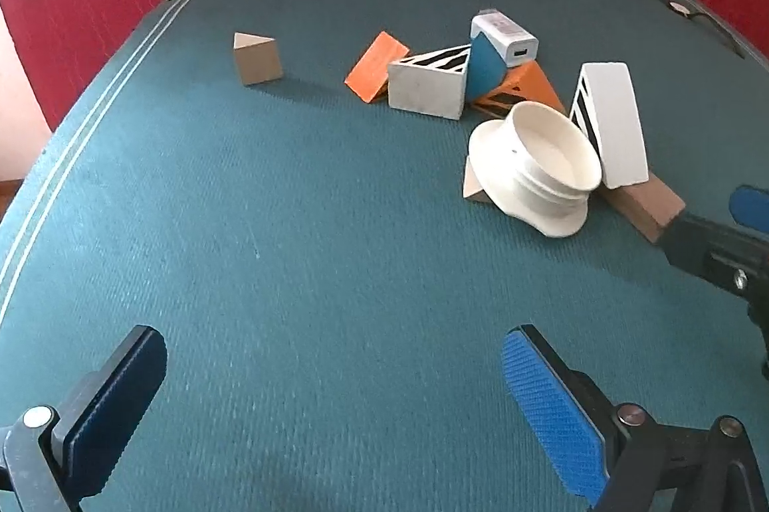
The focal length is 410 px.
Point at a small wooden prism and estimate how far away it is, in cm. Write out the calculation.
Pixel: (258, 58)
Endpoints: (233, 61), (278, 52)
Size in pixels = sqrt((278 - 233)**2 + (61 - 52)**2) = 46 px
True size ~ 3.1 cm
Distance = focal length * true size / size in pixels = 410 * 3.1 / 46 = 27.6 cm
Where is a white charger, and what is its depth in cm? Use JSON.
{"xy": [504, 42], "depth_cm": 22.9}
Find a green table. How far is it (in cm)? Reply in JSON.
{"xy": [268, 241], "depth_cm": 18.6}
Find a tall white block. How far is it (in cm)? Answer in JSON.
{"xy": [611, 125], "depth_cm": 15.0}
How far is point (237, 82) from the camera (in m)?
0.285
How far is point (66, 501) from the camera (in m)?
0.042
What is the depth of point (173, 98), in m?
0.281
